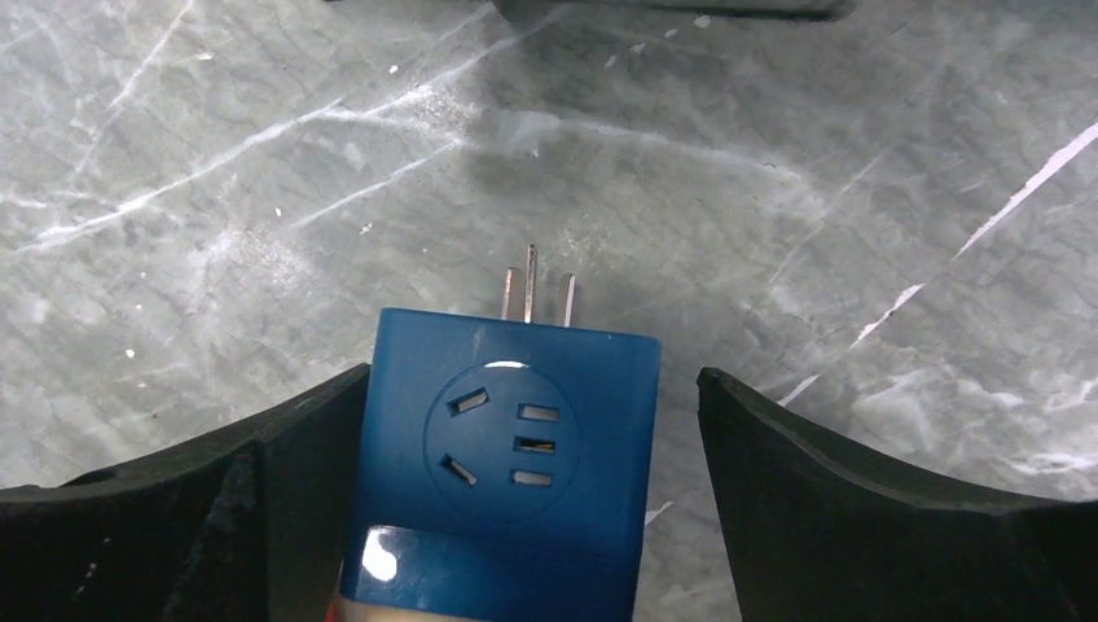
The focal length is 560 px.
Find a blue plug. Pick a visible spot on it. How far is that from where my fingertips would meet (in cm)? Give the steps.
Where the fingertips would meet: at (537, 379), depth ≈ 14.9 cm
Blue plug: at (505, 454), depth ≈ 10.9 cm
Forward = object depth - fingertip depth = 10.9 - 14.9 = -4.0 cm
Right of the fingertips ≈ -0.5 cm
Down from the fingertips ≈ 1.0 cm
Straight-line distance = sqrt(forward^2 + right^2 + down^2) = sqrt((-4.0)^2 + (-0.5)^2 + 1.0^2) = 4.2 cm
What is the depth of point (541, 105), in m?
0.171
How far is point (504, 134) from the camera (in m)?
0.172
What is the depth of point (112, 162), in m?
0.182
